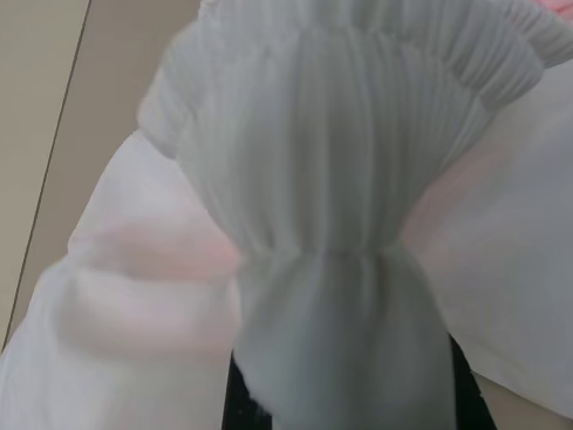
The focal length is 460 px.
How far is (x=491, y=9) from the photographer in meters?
0.070

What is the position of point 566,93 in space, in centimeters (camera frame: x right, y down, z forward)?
(8.9, -3.9, 14.7)

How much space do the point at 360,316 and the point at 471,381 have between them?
23mm

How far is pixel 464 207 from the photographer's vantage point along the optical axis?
13.8 centimetres

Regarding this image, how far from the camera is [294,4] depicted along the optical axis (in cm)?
6.5

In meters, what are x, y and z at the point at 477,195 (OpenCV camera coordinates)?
(0.058, -0.006, 0.142)

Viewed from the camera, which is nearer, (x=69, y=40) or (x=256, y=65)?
(x=256, y=65)

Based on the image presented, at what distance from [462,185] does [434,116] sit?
0.246ft

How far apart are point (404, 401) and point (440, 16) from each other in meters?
0.054

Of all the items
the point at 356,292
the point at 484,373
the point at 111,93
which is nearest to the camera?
the point at 356,292

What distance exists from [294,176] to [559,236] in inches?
4.04

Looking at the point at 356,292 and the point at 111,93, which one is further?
the point at 111,93

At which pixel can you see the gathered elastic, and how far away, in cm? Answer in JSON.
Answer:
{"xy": [353, 123], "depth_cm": 6.7}

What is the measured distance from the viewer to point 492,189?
144 mm

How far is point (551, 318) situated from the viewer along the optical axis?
12.7cm

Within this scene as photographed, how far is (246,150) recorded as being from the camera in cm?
7.1

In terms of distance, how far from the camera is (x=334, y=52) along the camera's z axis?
0.065 meters

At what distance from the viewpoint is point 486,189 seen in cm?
14.4
